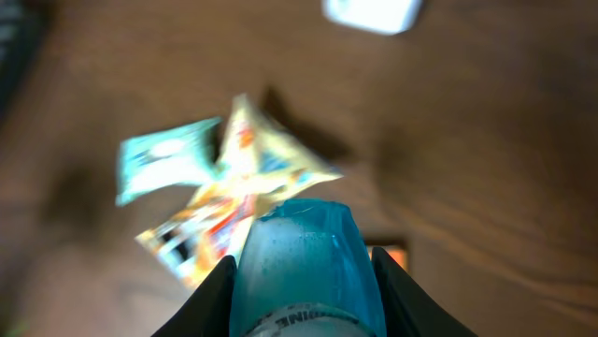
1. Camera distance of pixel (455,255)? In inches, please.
12.0 inches
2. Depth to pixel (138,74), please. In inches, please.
15.3 inches
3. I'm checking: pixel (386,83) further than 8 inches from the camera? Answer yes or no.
Yes
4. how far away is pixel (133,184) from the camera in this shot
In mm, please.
340 millimeters
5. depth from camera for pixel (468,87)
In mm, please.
316 millimeters
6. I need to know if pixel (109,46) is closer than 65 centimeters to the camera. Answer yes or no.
Yes
